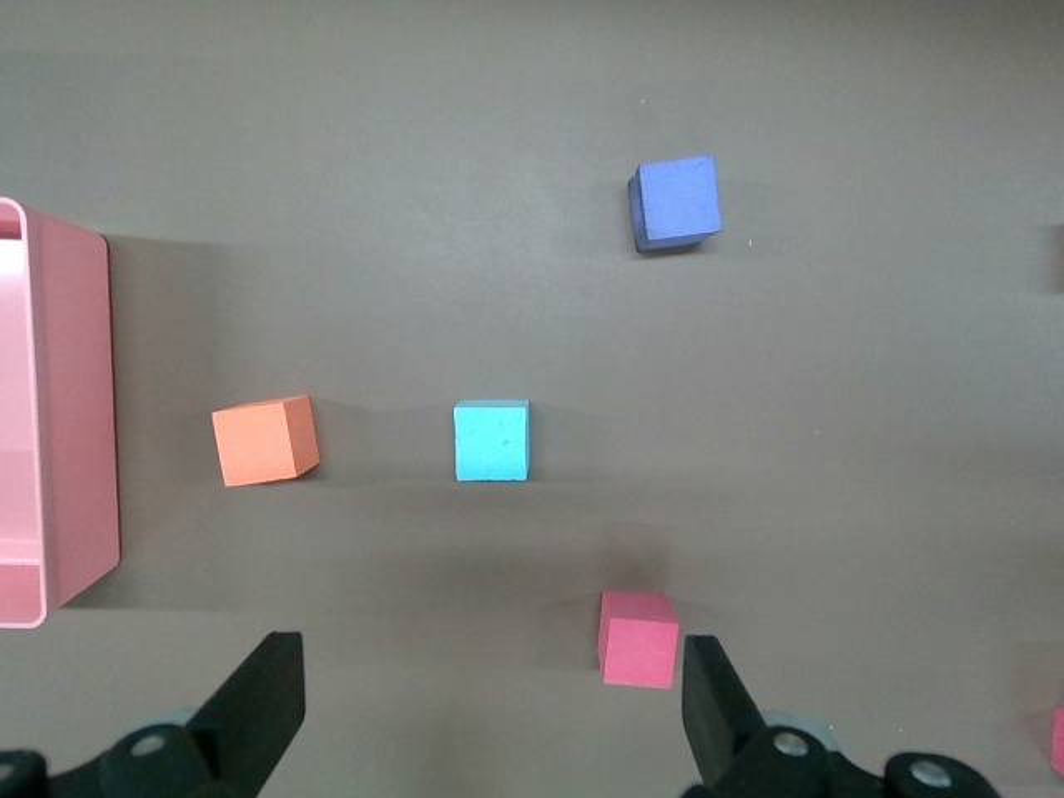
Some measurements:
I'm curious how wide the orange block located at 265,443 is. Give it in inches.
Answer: 3 in
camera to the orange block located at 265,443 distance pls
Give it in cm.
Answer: 52 cm
